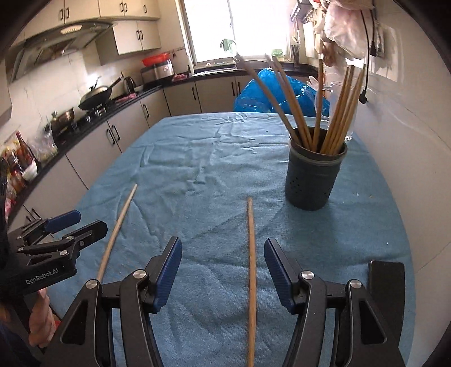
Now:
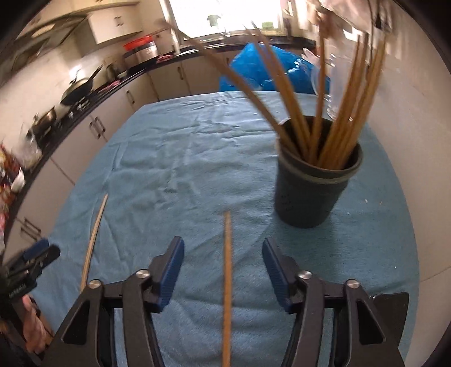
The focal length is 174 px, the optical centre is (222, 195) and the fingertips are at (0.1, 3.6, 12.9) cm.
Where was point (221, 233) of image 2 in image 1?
[244, 212]
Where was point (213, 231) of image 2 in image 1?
[238, 211]
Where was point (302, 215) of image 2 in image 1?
[307, 196]
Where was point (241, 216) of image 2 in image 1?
[260, 201]
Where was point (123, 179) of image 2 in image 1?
[153, 173]
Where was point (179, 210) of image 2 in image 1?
[208, 196]
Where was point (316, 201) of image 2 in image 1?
[318, 182]
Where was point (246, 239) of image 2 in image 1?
[264, 217]
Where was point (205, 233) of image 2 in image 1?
[231, 213]
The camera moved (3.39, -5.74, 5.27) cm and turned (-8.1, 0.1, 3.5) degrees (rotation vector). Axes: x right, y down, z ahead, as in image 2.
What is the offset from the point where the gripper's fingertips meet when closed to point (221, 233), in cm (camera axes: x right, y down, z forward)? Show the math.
In image 1: (244, 212)
Lens distortion: small
Corrected for the turn = (244, 212) rotated by (8.1, -0.1, -3.5) degrees = (244, 186)
Parallax in y = 186 - 233 = -47 px
Pixels from centre = 186 - 195 = -9 px
Depth = (focal length × move down - pixels from centre × move ahead) / parallax = (174 × (-5.74) - (-9) × 5.27) / (-47) = (-998.76 - (-47.43)) / (-47) = -951.33 / (-47) = 20.2 cm
Right of the camera = (x - centre x) × depth / focal length = (221 - 222) × 20.2 / 174 = -0.1 cm
Down from the camera = (y - centre y) × depth / focal length = (233 - 195) × 20.2 / 174 = 4.4 cm
Offset = (right, down, depth) - fingertips = (-0.1, 4.4, 20.2) - (0.1, 3.6, 12.9) = (-0.2, 0.8, 7.3) cm
Between the fingers? no
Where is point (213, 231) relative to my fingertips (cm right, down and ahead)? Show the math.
In image 1: (238, 211)
Lens distortion: small
Corrected for the turn = (238, 211) rotated by (8.1, -0.1, -3.5) degrees = (238, 185)
Parallax in y = 185 - 231 = -46 px
Pixels from centre = 185 - 195 = -10 px
Depth = (focal length × move down - pixels from centre × move ahead) / parallax = (174 × (-5.74) - (-10) × 5.27) / (-46) = (-998.76 - (-52.7)) / (-46) = -946.06 / (-46) = 20.6 cm
Right of the camera = (x - centre x) × depth / focal length = (213 - 222) × 20.6 / 174 = -1.1 cm
Down from the camera = (y - centre y) × depth / focal length = (231 - 195) × 20.6 / 174 = 4.3 cm
Offset = (right, down, depth) - fingertips = (-1.1, 4.3, 20.6) - (0.1, 3.6, 12.9) = (-1.2, 0.7, 7.7) cm
Between the fingers? no
